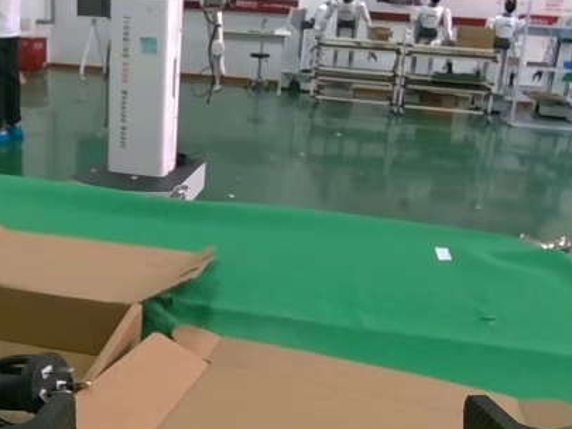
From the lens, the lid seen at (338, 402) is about 424 millimetres away.
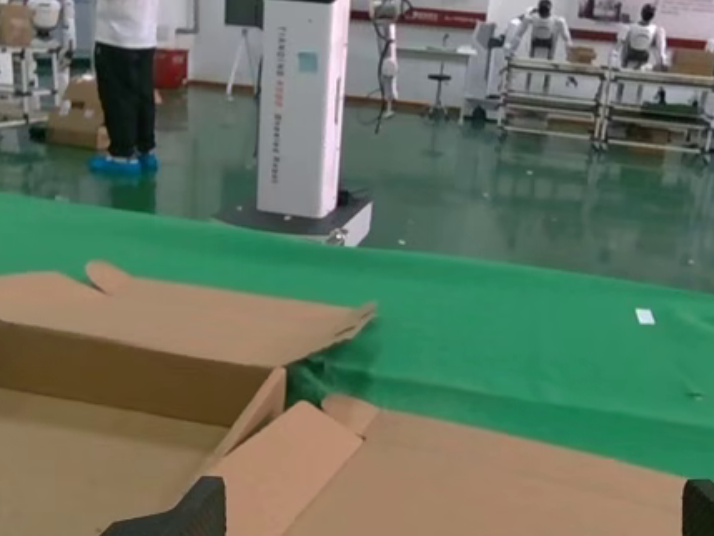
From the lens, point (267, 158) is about 2627 millimetres away.
